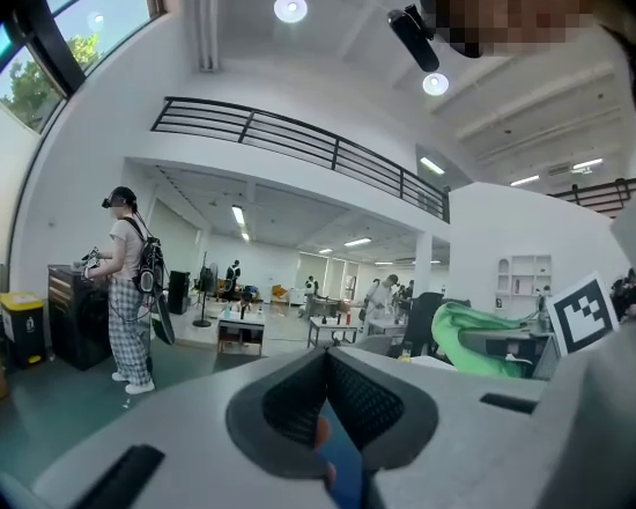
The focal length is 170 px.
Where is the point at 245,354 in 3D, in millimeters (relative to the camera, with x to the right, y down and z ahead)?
(-945, 1294, 1980)

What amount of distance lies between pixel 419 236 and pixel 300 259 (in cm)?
398.6

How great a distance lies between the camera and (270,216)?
14.060 ft

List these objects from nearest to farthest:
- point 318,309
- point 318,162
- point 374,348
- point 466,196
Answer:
point 374,348
point 318,162
point 466,196
point 318,309

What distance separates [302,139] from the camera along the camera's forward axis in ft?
8.41

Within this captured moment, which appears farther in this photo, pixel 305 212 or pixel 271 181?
pixel 305 212

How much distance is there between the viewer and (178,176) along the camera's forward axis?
2606 millimetres

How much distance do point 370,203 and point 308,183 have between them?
3.433 feet

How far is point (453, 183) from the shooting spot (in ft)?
16.26

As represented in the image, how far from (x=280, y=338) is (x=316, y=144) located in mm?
3649

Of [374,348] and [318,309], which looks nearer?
[374,348]

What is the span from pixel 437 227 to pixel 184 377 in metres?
4.64

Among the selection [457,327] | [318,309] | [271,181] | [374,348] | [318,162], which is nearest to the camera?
[457,327]

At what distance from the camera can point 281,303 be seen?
5932 mm

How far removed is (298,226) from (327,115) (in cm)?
273.3

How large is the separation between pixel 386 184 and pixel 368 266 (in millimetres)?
3928

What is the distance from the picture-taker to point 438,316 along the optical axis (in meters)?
0.21

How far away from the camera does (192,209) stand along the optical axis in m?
4.28

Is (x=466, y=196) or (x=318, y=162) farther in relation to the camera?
(x=466, y=196)

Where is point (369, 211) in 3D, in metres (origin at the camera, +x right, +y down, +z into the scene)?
(0.825, -0.704, 2.716)

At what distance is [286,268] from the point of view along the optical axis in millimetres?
6097

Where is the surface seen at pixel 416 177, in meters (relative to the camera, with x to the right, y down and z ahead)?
(2.114, -1.675, 3.310)

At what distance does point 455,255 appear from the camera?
3186 mm
